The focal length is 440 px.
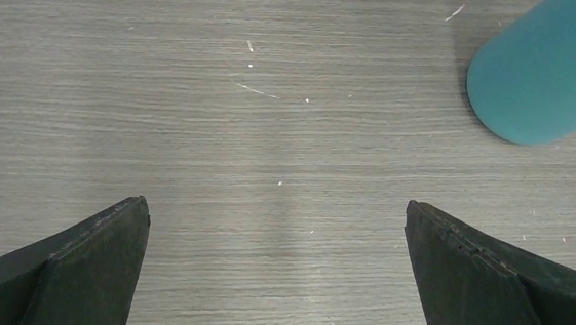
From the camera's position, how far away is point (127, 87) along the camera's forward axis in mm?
357

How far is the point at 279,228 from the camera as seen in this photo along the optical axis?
348 mm

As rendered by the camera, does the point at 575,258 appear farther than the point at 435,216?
Yes

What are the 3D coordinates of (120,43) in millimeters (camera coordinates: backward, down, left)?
(-363, -99, 139)

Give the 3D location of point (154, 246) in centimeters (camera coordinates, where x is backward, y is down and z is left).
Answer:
(-33.7, 6.4, 10.2)

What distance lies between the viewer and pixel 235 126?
0.36 m

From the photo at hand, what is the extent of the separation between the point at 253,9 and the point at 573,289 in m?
0.35

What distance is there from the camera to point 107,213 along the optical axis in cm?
12.5

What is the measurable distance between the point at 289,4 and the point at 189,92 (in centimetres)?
11.6

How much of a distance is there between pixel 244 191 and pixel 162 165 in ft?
0.22

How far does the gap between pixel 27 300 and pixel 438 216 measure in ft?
0.33

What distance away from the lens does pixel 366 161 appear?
363 millimetres

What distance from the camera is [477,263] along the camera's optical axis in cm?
9.5

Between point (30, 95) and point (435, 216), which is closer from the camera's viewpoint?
point (435, 216)

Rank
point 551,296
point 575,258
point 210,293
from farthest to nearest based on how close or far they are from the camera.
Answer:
point 575,258 → point 210,293 → point 551,296

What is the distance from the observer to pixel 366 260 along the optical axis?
1.146ft

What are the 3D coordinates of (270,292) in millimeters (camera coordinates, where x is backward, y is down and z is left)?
(-339, 99, 13)

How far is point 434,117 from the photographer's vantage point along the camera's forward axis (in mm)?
375

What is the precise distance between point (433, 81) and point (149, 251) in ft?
0.89

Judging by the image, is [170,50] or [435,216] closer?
[435,216]

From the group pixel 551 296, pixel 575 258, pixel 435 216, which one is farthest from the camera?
pixel 575 258

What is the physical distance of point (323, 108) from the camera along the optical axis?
0.37 m
